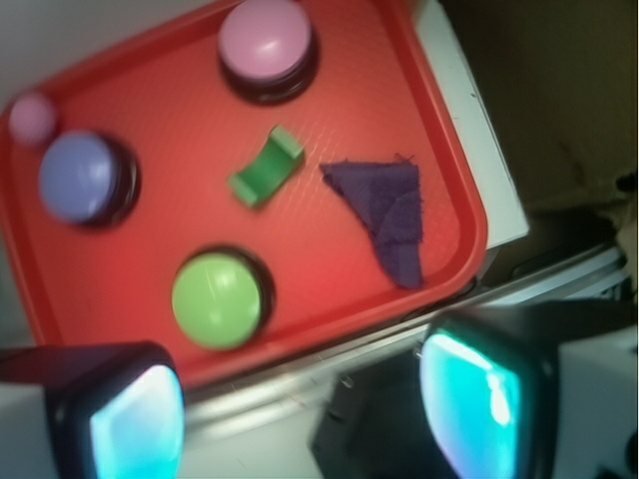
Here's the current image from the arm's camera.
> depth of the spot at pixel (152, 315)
Approximately 28.5 centimetres
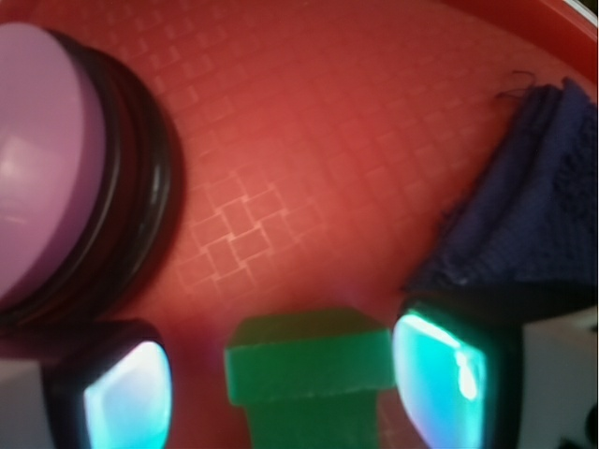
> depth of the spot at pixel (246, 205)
Approximately 8.7 centimetres
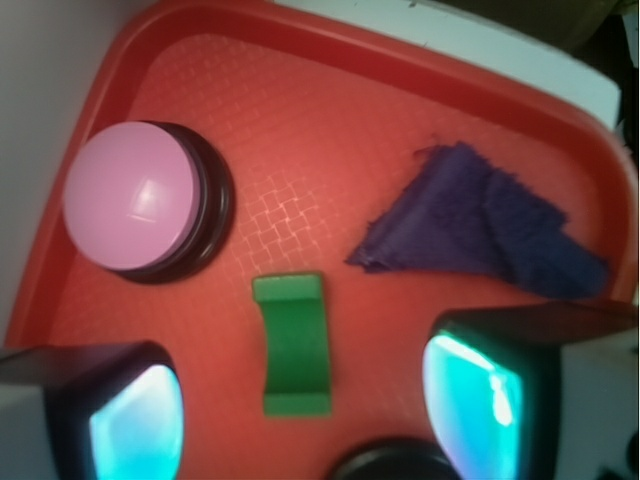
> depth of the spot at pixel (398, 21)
Approximately 17.7 centimetres
